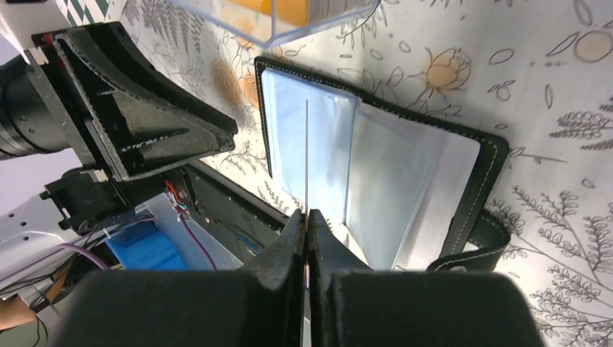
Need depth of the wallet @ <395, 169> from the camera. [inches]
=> ~6.3 inches
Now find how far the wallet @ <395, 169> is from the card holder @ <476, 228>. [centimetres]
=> ~4.9 centimetres
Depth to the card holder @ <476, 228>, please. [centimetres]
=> ~15.4 centimetres
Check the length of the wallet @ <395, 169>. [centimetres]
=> ~16.4 centimetres
